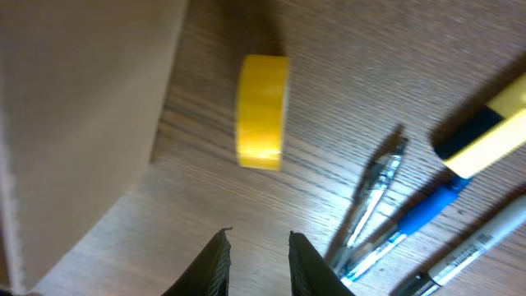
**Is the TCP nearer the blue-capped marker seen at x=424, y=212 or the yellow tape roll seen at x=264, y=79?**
Nearer: the yellow tape roll

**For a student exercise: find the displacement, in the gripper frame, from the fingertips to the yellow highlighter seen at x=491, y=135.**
Shift 115 millimeters to the right, 22 millimeters up and 51 millimeters forward.

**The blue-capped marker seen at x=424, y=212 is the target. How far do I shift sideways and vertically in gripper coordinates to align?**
The sideways and vertical offset from the gripper's axis to the blue-capped marker seen at x=424, y=212 is 105 millimeters to the right and 37 millimeters down.

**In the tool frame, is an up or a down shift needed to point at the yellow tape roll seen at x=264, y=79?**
In the gripper's own frame, the vertical direction toward the yellow tape roll seen at x=264, y=79 is up.

